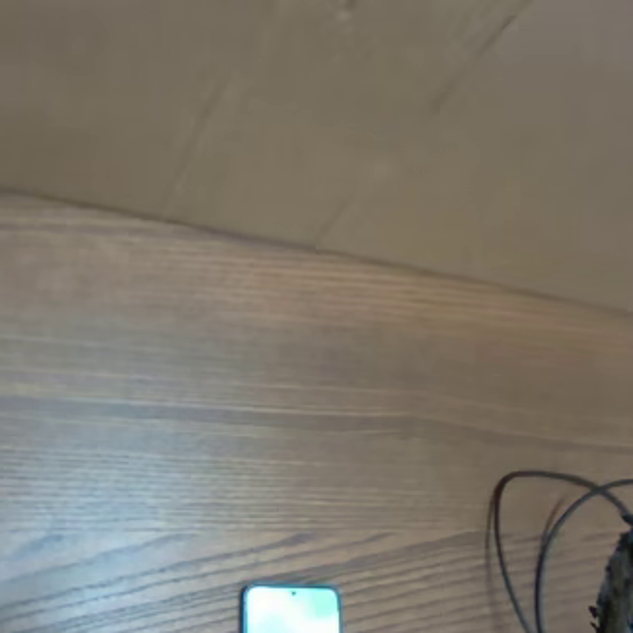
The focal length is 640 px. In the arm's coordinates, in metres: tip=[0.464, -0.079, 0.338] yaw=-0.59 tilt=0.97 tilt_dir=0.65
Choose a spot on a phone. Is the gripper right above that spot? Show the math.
Phone: pixel (289, 612)
Where the gripper would land: (11, 627)
Error right in the picture ≈ 0.183 m
Error up in the picture ≈ 0.013 m
Picture right, in the arm's axes = (cos(yaw), sin(yaw)) = (cos(-0.59), sin(-0.59)) = (0.831, -0.556)
Picture up, in the arm's axes = (-sin(yaw), cos(yaw)) = (0.556, 0.831)
Move = error right * picture right + error up * picture up = 0.183 * (0.831, -0.556) + 0.013 * (0.556, 0.831) = (0.159, -0.091) m
Target = tip + move = (0.464, -0.079) + (0.159, -0.091) = (0.623, -0.170) m
Length of the move = sqrt(0.159^2 + (-0.091)^2) = 0.183 m
Lined up (within 0.02 m)? 0.183 >= 0.02, so no
